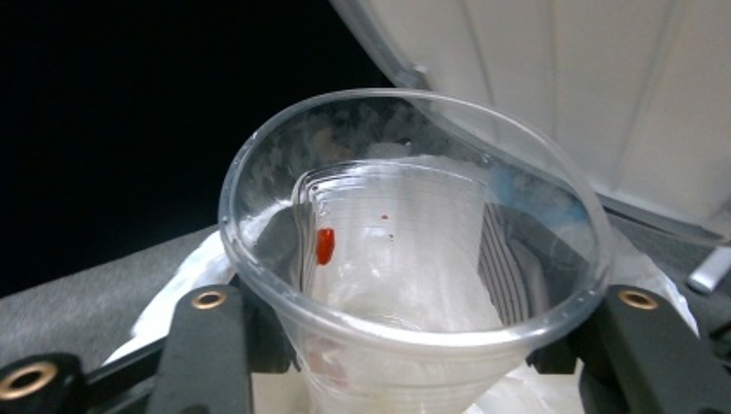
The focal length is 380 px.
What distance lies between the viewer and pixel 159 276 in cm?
123.1

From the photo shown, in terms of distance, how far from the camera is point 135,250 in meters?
1.178

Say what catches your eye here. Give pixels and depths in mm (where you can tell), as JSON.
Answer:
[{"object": "lid", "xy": [587, 85], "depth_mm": 136}, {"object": "clear plastic cup", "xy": [412, 257]}]

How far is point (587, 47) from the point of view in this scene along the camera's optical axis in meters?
0.120

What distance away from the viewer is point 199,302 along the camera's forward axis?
0.067 meters

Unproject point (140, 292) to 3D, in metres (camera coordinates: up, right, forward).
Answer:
(-0.273, -0.713, 1.184)

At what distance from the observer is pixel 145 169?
1.008m

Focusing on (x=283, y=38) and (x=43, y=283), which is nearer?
(x=283, y=38)

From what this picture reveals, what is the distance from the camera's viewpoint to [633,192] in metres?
0.179

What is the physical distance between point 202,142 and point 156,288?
0.517 meters

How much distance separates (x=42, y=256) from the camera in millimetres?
1017

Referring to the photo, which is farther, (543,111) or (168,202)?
(168,202)

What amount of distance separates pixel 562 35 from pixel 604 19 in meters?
0.016

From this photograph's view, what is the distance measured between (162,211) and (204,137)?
0.908 feet

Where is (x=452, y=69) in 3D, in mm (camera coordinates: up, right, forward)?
(69, 44, 189)

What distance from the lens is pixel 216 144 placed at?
106.5cm

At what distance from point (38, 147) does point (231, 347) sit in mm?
1076

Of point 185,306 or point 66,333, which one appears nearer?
point 185,306
